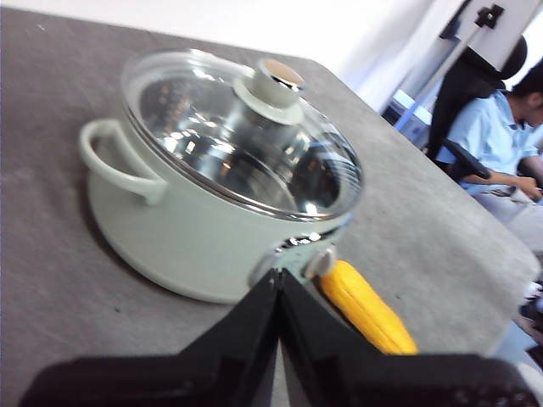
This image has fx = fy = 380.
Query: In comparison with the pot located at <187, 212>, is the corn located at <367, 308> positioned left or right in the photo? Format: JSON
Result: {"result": "right"}
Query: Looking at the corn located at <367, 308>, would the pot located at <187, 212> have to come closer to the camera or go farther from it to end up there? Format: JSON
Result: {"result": "farther"}
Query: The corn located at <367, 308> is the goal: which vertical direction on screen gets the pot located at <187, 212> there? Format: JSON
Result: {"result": "down"}
